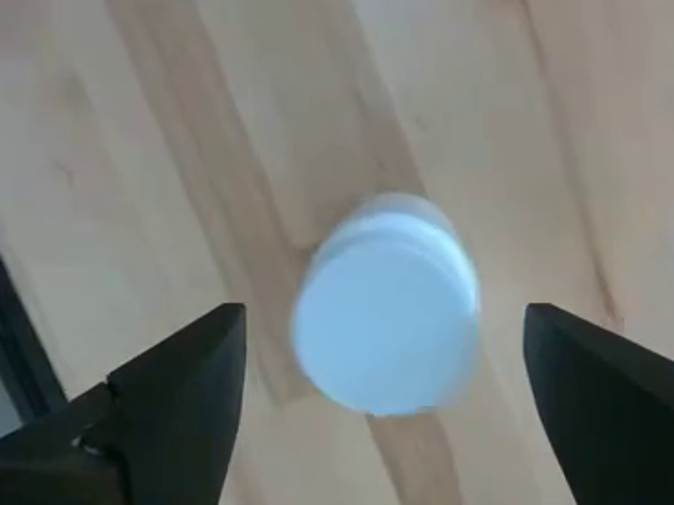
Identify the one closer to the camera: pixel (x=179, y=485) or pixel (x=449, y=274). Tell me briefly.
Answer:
Closer: pixel (x=179, y=485)
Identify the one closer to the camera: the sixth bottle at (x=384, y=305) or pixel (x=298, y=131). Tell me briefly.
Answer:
Closer: the sixth bottle at (x=384, y=305)
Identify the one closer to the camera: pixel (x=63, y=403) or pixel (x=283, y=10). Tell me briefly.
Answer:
Closer: pixel (x=283, y=10)
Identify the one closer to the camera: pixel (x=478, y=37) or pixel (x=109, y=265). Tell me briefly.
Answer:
Closer: pixel (x=478, y=37)
